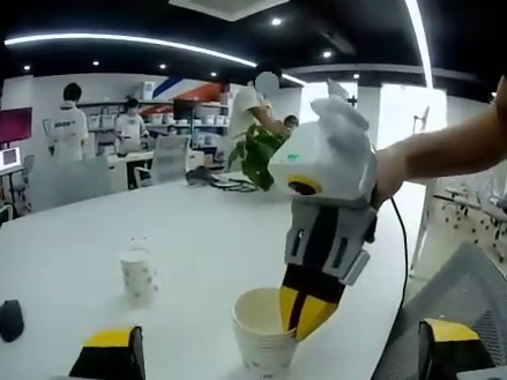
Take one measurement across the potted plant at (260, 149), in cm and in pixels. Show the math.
Actual size ≈ 20.0 cm
Endpoints: (247, 177), (269, 132)
Size in pixels = √((269 - 247)² + (177 - 132)²) = 50 px
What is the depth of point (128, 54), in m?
3.670
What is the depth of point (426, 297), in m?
0.333
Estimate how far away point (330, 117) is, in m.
0.159
